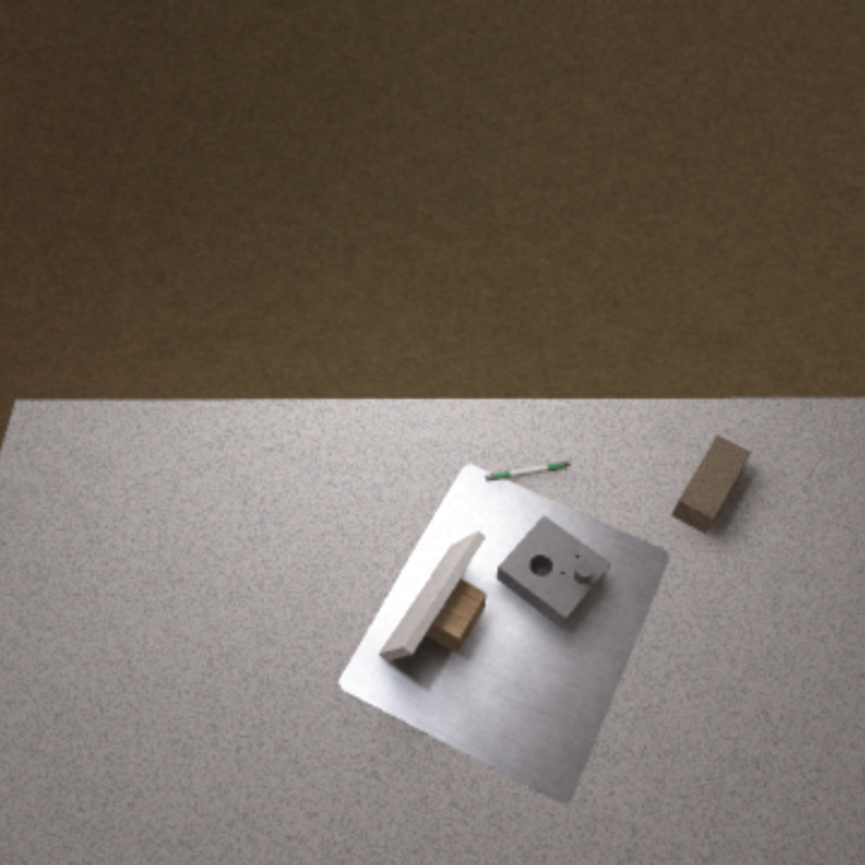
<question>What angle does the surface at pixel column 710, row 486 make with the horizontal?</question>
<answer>0°.</answer>
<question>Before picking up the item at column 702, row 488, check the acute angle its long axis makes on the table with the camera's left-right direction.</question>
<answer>56°.</answer>
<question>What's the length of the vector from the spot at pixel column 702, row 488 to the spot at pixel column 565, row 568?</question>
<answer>20.7 cm.</answer>
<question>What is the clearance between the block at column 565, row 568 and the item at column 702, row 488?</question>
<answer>12.2 cm.</answer>
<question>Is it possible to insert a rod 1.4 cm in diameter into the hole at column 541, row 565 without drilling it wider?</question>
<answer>Yes.</answer>
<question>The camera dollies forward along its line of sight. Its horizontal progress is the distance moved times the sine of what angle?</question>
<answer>34°.</answer>
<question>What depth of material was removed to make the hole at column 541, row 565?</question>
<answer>2.8 cm.</answer>
